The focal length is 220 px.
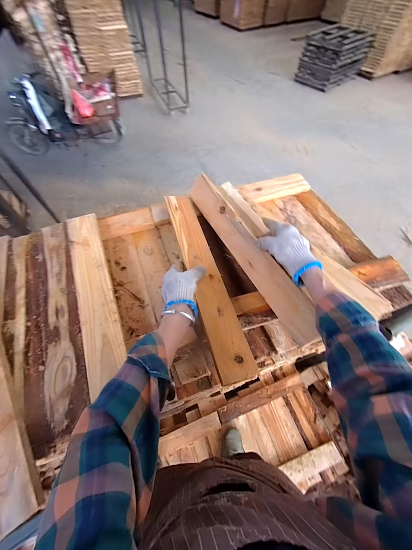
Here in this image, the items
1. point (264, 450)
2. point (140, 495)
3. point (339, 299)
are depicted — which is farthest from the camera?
point (264, 450)

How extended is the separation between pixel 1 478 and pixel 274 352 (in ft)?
1.528

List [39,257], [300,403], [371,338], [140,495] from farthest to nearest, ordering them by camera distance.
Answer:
[300,403], [39,257], [371,338], [140,495]

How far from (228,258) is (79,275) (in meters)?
0.354

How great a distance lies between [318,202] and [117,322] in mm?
656

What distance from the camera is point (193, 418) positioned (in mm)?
1109

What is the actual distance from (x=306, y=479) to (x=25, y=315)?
1.291 metres

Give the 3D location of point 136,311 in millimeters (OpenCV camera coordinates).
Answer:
(-156, 83, 484)

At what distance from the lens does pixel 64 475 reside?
205mm

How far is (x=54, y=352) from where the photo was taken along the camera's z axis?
40.0cm

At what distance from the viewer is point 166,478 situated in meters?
0.536

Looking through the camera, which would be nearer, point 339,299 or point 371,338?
point 371,338

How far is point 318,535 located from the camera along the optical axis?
196 millimetres

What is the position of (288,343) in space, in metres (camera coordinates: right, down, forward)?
(0.171, 0.142, 0.445)

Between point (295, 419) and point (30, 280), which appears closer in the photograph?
point (30, 280)

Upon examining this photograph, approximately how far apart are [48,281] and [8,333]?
122mm

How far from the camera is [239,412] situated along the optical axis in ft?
3.637

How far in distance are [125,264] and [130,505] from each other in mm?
449

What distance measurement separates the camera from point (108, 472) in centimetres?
20.8

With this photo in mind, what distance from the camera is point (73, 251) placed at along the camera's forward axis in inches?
20.53

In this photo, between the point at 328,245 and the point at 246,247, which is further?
the point at 328,245

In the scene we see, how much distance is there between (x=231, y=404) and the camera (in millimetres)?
1125

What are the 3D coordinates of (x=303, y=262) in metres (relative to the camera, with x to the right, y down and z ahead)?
(0.174, -0.022, 0.382)
